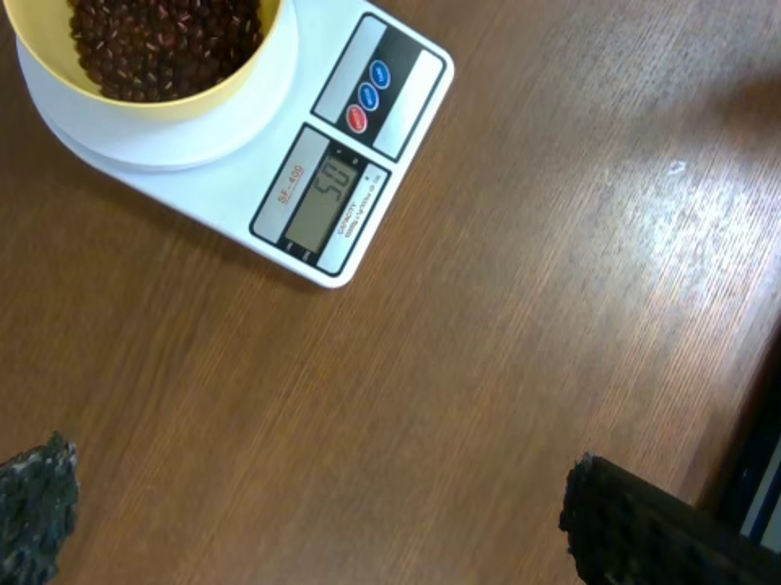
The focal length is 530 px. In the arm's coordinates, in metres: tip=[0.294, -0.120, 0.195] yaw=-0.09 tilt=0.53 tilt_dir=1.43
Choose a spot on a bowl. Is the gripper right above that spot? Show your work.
Bowl: pixel (44, 41)
Where the gripper would land: (315, 380)
Gap right in the image ≈ -0.123 m
Gap up in the image ≈ 0.156 m
Image right, in the arm's axes = (cos(yaw), sin(yaw)) = (cos(-0.09), sin(-0.09)) = (0.996, -0.090)
Image up, in the arm's axes = (-sin(yaw), cos(yaw)) = (0.090, 0.996)
Move = gap right * image right + gap up * image up = -0.123 * (0.996, -0.090) + 0.156 * (0.090, 0.996) = (-0.108, 0.166) m
Goal = tip + move = (0.294, -0.120) + (-0.108, 0.166) = (0.186, 0.046) m
Distance to move = sqrt((-0.108)^2 + 0.166^2) = 0.198 m
Lined up (within 0.02 m)? 0.198 >= 0.02, so no
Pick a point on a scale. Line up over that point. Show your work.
Scale: pixel (280, 169)
Where the gripper would land: (315, 380)
Gap right in the image ≈ -0.020 m
Gap up in the image ≈ 0.115 m
Image right, in the arm's axes = (cos(yaw), sin(yaw)) = (cos(-0.09), sin(-0.09)) = (0.996, -0.090)
Image up, in the arm's axes = (-sin(yaw), cos(yaw)) = (0.090, 0.996)
Move = gap right * image right + gap up * image up = -0.020 * (0.996, -0.090) + 0.115 * (0.090, 0.996) = (-0.010, 0.116) m
Goal = tip + move = (0.294, -0.120) + (-0.010, 0.116) = (0.284, -0.004) m
Distance to move = sqrt((-0.010)^2 + 0.116^2) = 0.116 m
Lined up before moving (within 0.02 m)? 0.116 >= 0.02, so no
